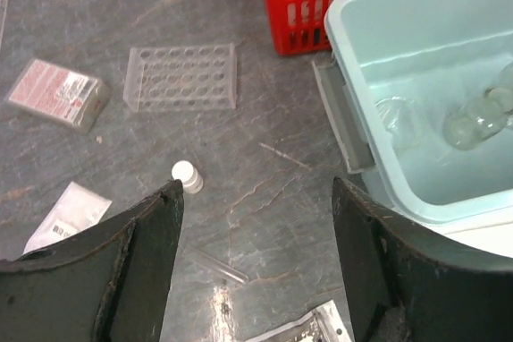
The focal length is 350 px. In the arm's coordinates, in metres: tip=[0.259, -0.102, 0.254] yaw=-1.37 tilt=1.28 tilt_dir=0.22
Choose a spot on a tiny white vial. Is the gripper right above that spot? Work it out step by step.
Tiny white vial: pixel (183, 170)
Spot straight below the gripper: (272, 255)
Error right in the picture ≈ -0.090 m
Error up in the picture ≈ 0.081 m
Picture right, in the arm's axes = (cos(yaw), sin(yaw)) = (cos(-1.37), sin(-1.37)) = (0.199, -0.980)
Picture up, in the arm's axes = (-sin(yaw), cos(yaw)) = (0.980, 0.199)
Move = error right × picture right + error up × picture up = -0.090 × (0.199, -0.980) + 0.081 × (0.980, 0.199) = (0.061, 0.104) m
Goal = tip + move = (0.259, -0.102) + (0.061, 0.104) = (0.320, 0.002) m
Distance to move = √(0.061² + 0.104²) = 0.121 m
Lined up (within 0.02 m)? 0.121 ≥ 0.02, so no
